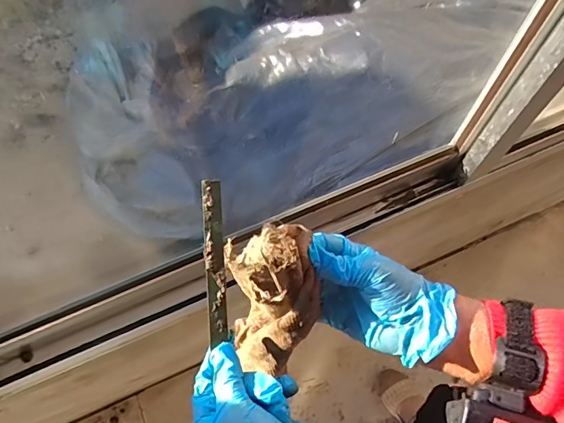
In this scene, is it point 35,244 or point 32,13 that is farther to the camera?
point 32,13

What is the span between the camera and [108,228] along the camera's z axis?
1446 millimetres

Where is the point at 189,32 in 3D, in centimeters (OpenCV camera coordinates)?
(-33.8, -65.2, 165.7)

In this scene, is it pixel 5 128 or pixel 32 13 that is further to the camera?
pixel 32 13

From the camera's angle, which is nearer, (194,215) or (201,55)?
(194,215)

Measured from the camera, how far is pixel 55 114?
160.2 cm

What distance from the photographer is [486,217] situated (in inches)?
44.18

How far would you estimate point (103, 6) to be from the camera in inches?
69.63

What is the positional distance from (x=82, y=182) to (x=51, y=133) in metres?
0.232

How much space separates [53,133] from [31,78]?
0.289 m

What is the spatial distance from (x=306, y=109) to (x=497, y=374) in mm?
1009

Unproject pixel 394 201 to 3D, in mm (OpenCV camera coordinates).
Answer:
(174, -15, 705)

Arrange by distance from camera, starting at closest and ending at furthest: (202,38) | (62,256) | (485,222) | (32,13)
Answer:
1. (485,222)
2. (62,256)
3. (202,38)
4. (32,13)

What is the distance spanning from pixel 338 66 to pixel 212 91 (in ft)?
1.432

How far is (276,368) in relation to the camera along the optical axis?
39.4 cm

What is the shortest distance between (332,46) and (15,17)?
135.6cm

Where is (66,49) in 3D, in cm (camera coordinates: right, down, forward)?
(-81.0, -60.9, 170.3)

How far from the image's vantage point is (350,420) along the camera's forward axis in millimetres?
1132

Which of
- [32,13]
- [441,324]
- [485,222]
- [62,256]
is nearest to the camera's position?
[441,324]

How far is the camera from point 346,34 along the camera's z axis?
1.226 metres

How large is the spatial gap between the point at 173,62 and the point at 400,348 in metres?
1.464

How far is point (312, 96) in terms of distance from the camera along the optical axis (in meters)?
1.250

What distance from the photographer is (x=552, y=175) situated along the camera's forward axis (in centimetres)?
101.7
